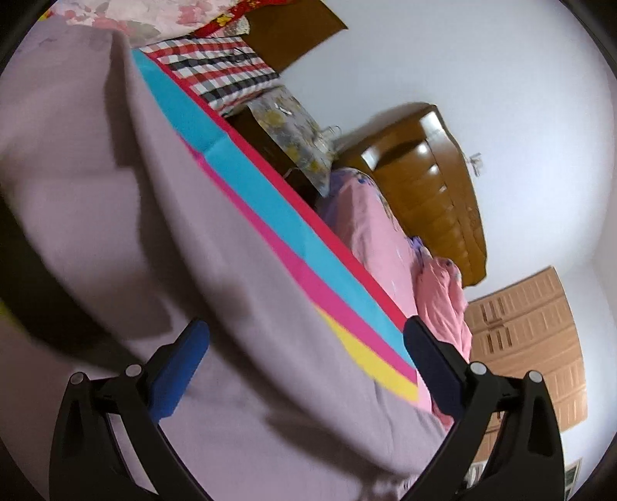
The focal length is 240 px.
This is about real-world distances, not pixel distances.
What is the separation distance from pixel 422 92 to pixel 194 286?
4.709 ft

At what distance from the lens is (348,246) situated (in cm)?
81.1

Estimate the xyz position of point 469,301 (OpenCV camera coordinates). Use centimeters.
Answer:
(202.6, 58.5, 243.7)

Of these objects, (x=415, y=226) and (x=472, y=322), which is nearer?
(x=415, y=226)

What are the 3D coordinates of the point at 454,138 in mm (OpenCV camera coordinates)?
(887, -700, 1110)

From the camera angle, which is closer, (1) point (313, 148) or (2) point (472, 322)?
(1) point (313, 148)

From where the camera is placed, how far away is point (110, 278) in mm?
102

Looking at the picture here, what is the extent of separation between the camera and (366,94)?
1.058m

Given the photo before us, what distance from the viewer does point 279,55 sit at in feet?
2.985

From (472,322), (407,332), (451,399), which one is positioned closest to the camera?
(451,399)

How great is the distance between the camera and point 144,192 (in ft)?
0.414

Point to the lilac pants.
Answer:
[116, 231]

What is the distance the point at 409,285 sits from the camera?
109.3 centimetres

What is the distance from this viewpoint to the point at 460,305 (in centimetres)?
108.4

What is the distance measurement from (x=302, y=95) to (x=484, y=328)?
294.0 cm

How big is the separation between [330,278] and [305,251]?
0.054 metres

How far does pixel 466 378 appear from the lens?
6.0cm

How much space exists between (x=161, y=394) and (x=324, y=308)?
22.9 centimetres
